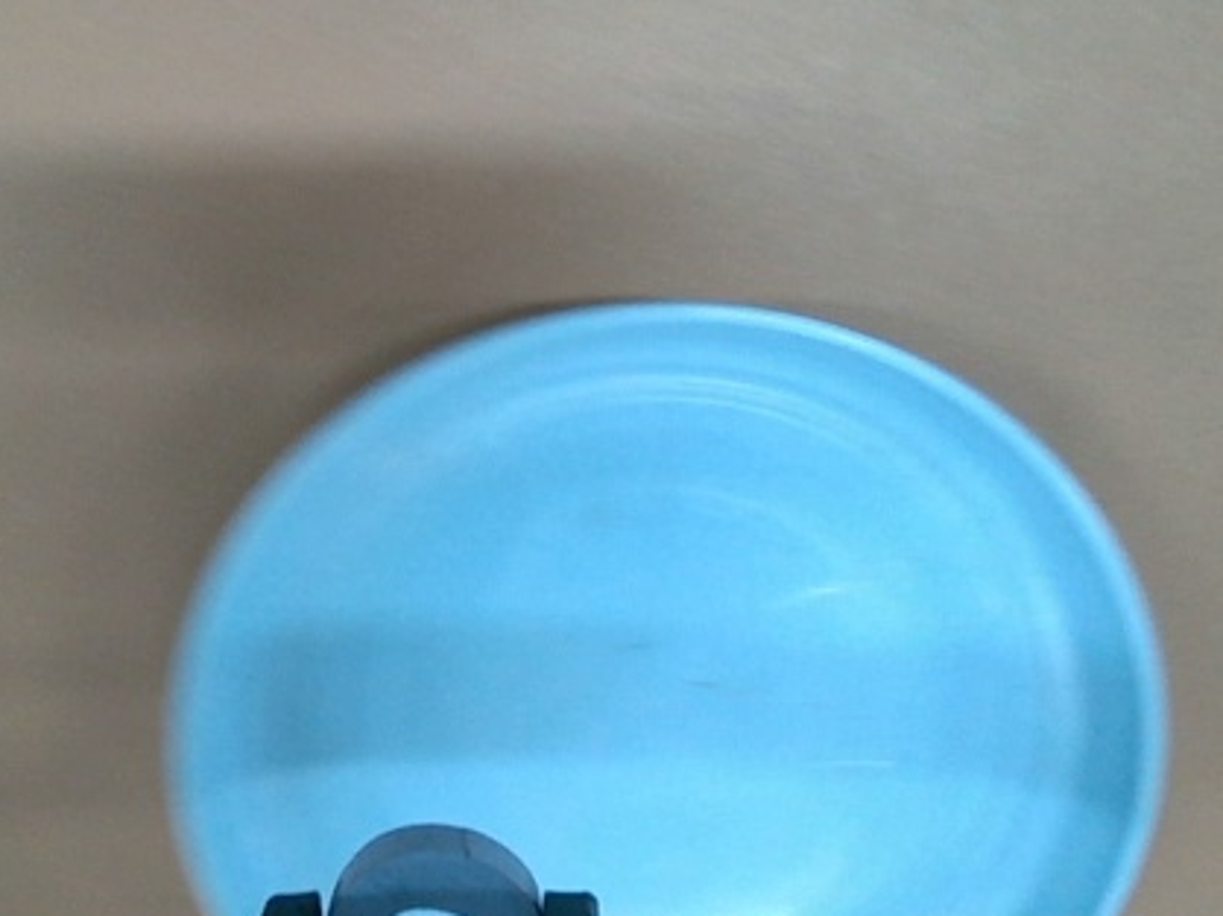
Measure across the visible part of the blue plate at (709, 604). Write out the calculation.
True size ≈ 18.9 cm
Opposite edges: (216, 560), (1160, 790)
Size in pixels = √((1160 − 216)² + (790 − 560)²) = 972 px
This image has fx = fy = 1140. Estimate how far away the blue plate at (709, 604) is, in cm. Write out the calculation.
Distance from the camera = focal length × true size / size in pixels = 1140 × 18.9 / 972 = 22.2 cm
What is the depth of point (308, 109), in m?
0.21
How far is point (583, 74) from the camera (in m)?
0.21
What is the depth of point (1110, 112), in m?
0.21
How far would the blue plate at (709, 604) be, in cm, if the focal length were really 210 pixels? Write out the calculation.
Distance from the camera = focal length × true size / size in pixels = 210 × 18.9 / 972 = 4.1 cm
